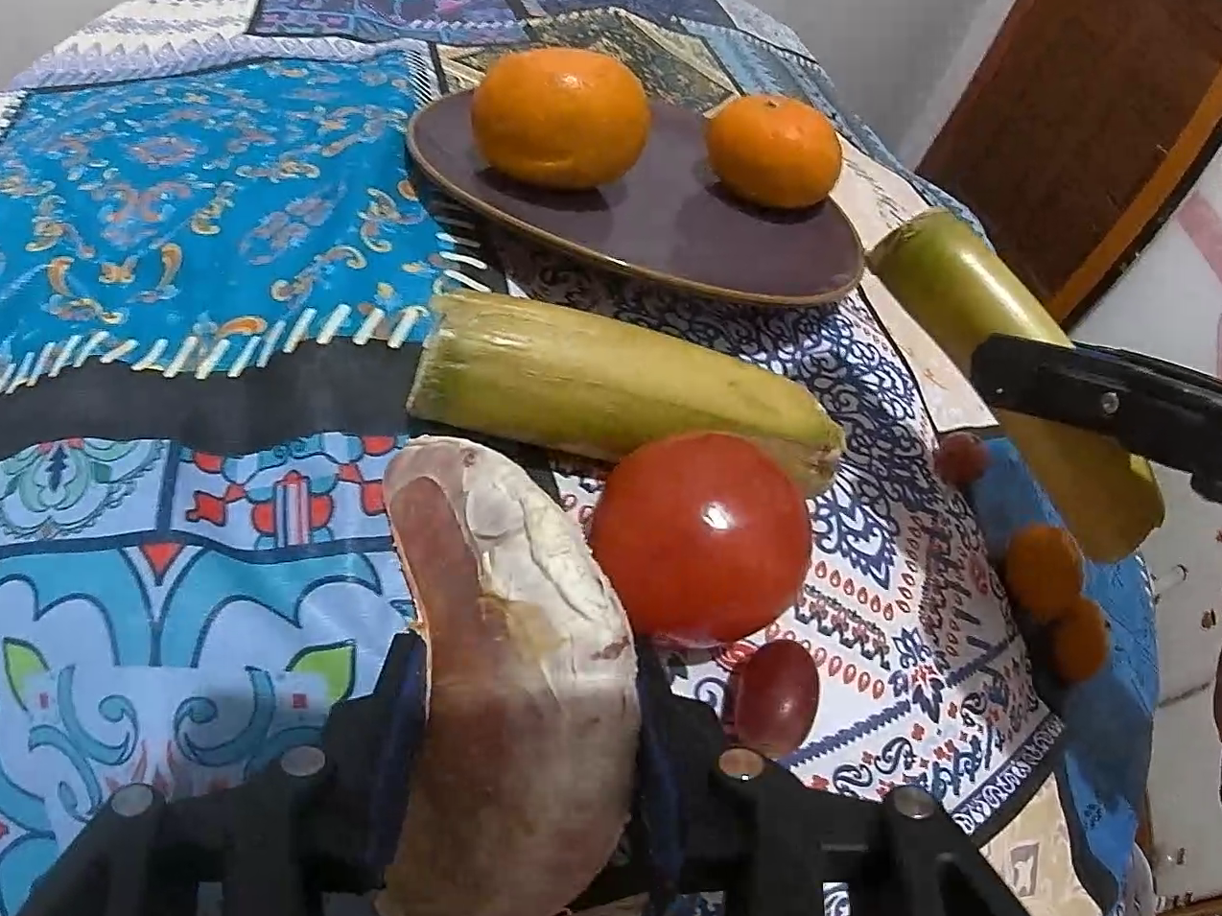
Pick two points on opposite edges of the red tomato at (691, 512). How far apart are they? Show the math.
Real span ≈ 4.5 cm
Endpoints: (654, 442), (754, 632)
Span in the image = √((754 − 654)² + (632 − 442)²) = 215 px
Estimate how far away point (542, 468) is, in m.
0.15
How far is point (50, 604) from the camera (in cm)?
9.8
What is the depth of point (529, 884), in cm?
8.7
